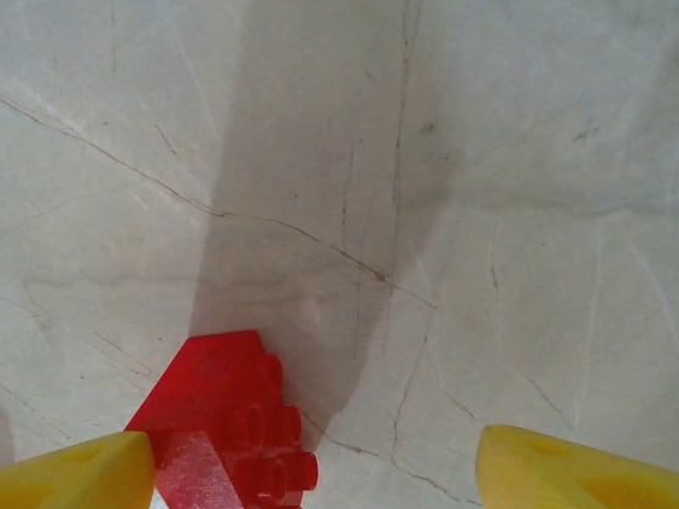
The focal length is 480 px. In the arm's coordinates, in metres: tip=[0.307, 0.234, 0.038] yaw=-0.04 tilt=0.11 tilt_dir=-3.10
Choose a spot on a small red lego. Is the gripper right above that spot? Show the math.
Small red lego: pixel (234, 472)
Going straight down, the gripper lands at: (324, 368)
Error right in the image ≈ -0.016 m
Error up in the image ≈ -0.006 m
Image right, in the arm's axes = (cos(yaw), sin(yaw)) = (cos(-0.04), sin(-0.04)) = (0.999, -0.040)
Image up, in the arm's axes = (-sin(yaw), cos(yaw)) = (0.040, 0.999)
Move = error right · image right + error up · image up = -0.016 · (0.999, -0.040) + (-0.006) · (0.040, 0.999) = (-0.016, -0.005) m
New position = tip + move = (0.307, 0.234) + (-0.016, -0.005) = (0.291, 0.229) m
Length of the move = √((-0.016)² + (-0.005)²) = 0.017 m
Lined up (within 0.02 m)? 0.017 < 0.02, so yes
